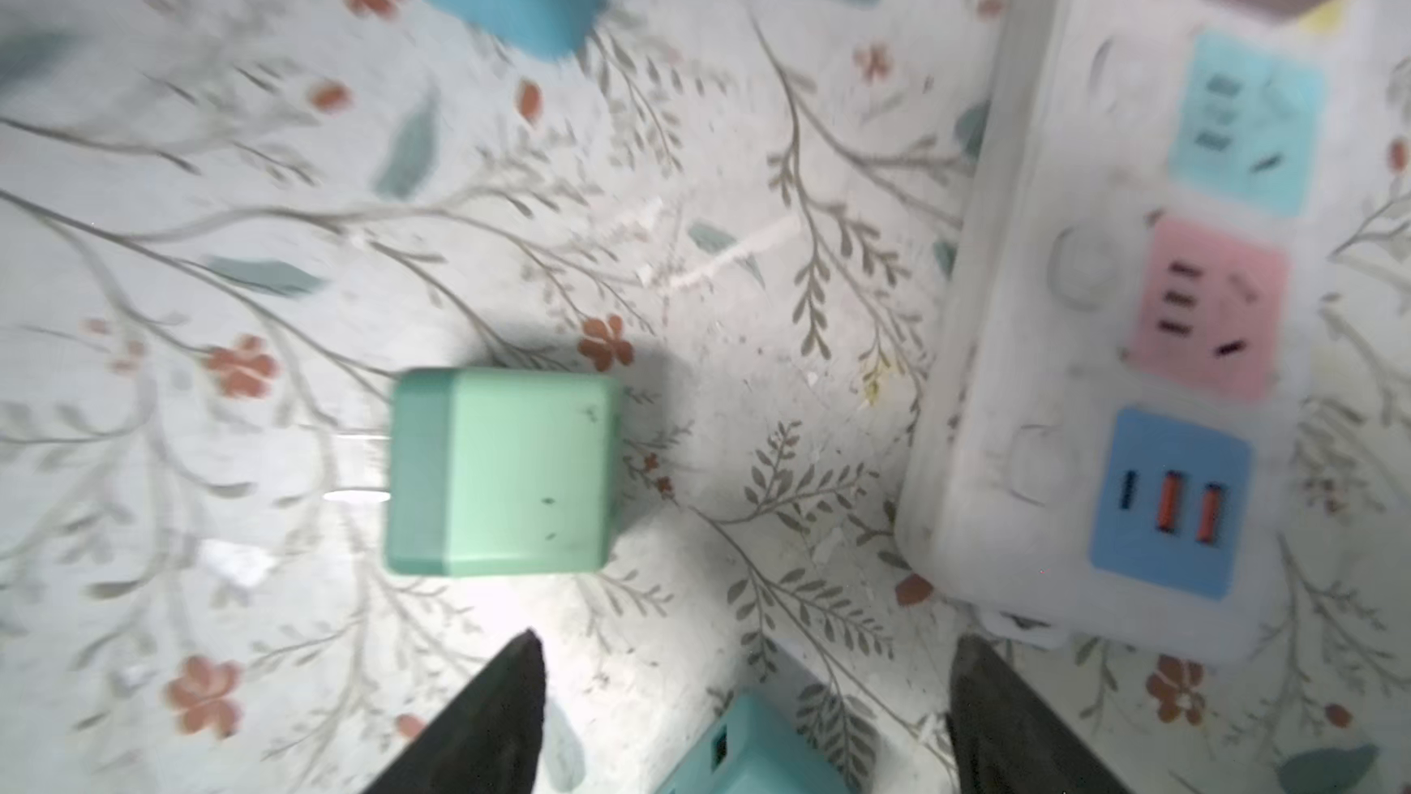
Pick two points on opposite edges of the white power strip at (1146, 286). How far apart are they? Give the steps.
Actual span ≈ 13.8 cm
Edges: (1070, 629), (1210, 2)
Span in the image = √((1210 - 1070)² + (629 - 2)²) = 642 px
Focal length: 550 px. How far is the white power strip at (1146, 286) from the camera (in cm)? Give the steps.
Depth = focal length · actual span / span in the image = 550 · 13.8 / 642 = 11.8 cm
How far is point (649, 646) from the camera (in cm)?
14.0
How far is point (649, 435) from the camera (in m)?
0.14
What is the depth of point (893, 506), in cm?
14.6
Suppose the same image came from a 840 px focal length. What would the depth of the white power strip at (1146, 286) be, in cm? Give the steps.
Depth = focal length · actual span / span in the image = 840 · 13.8 / 642 = 18.1 cm
